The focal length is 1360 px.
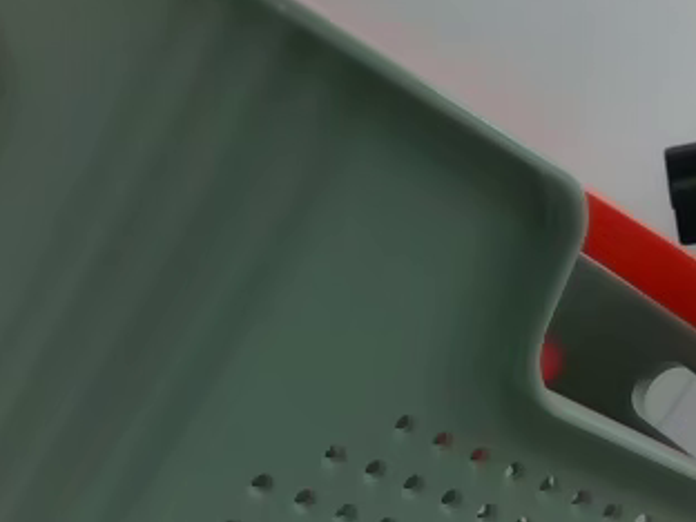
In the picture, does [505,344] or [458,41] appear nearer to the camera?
[505,344]

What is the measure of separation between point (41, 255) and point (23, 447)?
0.110 ft

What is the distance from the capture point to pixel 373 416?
9.66 inches

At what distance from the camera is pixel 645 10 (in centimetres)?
58.2

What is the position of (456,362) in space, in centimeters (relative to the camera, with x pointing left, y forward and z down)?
(-2.0, 24.7, 1.8)

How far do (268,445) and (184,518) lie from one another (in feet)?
0.066

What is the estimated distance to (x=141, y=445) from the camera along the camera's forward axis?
228mm

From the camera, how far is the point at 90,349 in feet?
0.742

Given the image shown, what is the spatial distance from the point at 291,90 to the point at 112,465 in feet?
0.232

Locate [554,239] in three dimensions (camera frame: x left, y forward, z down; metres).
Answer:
(-0.036, 0.240, -0.004)

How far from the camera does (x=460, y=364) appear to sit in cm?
24.8

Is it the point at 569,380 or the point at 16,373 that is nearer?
the point at 16,373

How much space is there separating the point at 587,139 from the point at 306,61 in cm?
40.2

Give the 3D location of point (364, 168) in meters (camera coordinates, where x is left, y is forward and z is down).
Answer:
(-0.003, 0.220, -0.015)

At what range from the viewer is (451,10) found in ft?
1.744

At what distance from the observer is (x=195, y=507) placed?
0.777 feet

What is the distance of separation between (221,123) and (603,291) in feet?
1.244

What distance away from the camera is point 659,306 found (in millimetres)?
560

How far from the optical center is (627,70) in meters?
0.592

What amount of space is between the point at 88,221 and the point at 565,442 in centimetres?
10.3
